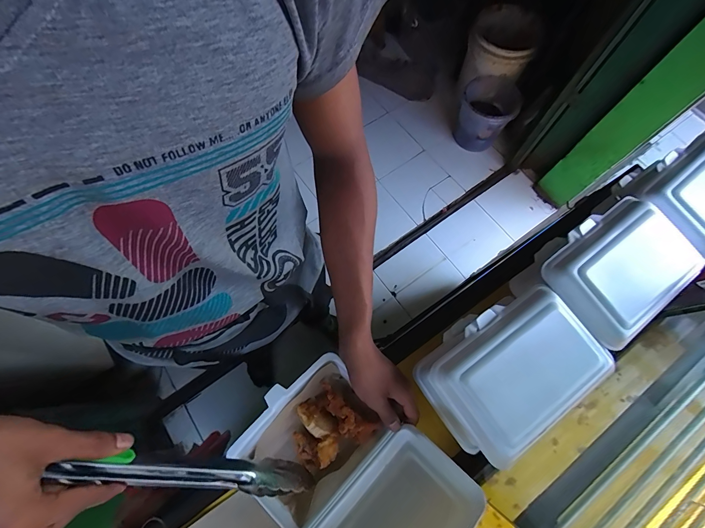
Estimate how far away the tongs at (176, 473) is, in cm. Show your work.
Endpoints: (46, 466), (313, 479)
True size ≈ 25.2 cm
Size in pixels = √((313 − 46)² + (479 − 466)²) = 267 px
Focal length ≈ 330 px
Distance = focal length × true size ÷ size in pixels = 330 × 25.2 ÷ 267 = 31.1 cm
